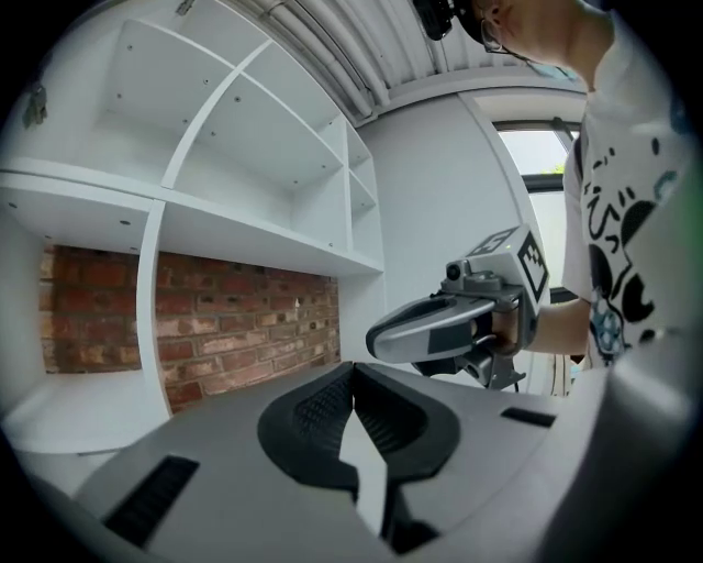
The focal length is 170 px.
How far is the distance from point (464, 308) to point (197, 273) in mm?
547

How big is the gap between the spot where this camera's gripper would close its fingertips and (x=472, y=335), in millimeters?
94

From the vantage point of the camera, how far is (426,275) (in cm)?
87.5

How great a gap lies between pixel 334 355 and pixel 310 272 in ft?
1.643

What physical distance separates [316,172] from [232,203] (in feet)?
0.946

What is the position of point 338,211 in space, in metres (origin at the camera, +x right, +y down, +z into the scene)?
(-0.037, -0.208, 0.476)

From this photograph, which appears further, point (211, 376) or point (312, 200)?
point (312, 200)

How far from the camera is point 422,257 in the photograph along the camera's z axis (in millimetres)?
896

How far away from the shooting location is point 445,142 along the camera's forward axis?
85.8 cm

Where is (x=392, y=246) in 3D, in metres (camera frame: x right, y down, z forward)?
(0.253, -0.207, 0.981)

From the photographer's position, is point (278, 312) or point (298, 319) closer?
point (278, 312)

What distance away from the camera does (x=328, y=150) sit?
0.408 m

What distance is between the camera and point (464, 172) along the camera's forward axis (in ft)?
2.643

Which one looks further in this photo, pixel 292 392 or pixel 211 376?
pixel 211 376

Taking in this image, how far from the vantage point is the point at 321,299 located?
800mm

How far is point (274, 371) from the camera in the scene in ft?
1.715

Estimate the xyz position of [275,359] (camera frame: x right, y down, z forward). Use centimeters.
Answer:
(-27.3, 28.3, 53.5)

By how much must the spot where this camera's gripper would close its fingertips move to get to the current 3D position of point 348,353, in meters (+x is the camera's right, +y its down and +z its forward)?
(-0.020, 0.313, 0.682)

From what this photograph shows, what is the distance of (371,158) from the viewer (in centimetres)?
78.5

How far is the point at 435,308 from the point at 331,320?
0.747 m

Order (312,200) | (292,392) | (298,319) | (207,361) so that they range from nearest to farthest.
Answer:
(292,392) → (207,361) → (312,200) → (298,319)

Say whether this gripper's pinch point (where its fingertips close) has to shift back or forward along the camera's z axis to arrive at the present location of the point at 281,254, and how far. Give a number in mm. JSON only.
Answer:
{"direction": "forward", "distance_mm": 254}

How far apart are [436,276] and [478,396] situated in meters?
0.905

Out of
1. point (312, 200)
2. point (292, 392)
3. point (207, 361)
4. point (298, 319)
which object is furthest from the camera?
point (298, 319)

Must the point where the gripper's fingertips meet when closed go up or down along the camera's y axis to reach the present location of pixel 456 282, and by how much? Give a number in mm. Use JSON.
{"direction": "up", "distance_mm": 52}

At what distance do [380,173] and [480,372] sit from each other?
4.224 feet

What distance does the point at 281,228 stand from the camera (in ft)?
0.842
